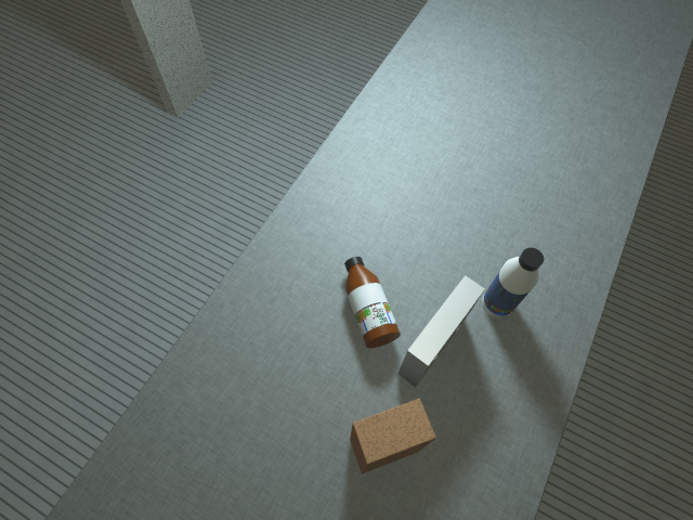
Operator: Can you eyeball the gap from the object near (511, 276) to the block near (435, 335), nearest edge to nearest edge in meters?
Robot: 0.037m
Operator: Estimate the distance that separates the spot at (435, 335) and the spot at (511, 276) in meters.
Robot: 0.142m
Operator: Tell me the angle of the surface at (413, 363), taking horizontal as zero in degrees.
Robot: 90 deg
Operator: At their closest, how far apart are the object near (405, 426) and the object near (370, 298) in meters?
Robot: 0.115m
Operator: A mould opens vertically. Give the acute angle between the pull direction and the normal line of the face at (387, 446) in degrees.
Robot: 0 deg
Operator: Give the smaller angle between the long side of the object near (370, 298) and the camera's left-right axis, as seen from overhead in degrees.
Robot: 71 deg
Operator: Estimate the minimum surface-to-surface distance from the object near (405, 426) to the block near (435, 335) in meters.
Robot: 0.050m
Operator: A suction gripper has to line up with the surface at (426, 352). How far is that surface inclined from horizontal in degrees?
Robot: 0 deg
